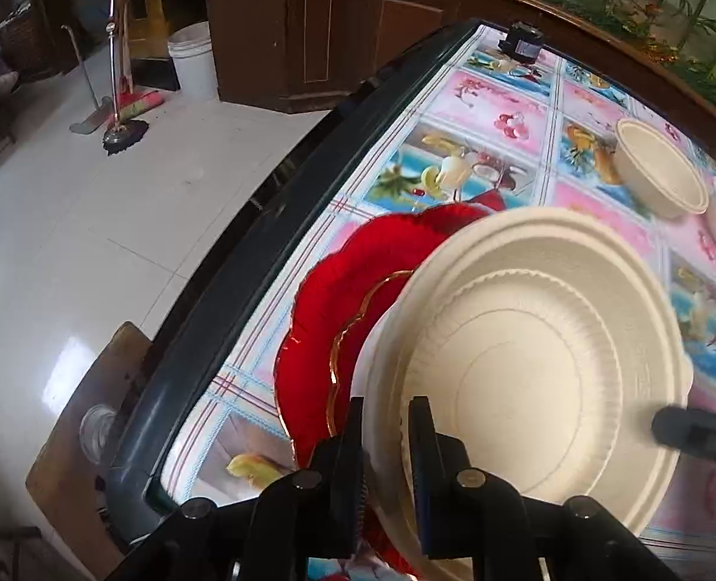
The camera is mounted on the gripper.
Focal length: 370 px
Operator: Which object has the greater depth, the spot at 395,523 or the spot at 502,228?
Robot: spot at 502,228
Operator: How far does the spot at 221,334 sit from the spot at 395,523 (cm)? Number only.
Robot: 15.6
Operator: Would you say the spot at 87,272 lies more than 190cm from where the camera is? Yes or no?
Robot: no
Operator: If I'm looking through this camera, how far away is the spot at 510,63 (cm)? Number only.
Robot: 43.8
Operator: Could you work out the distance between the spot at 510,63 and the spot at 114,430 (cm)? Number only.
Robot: 62.8
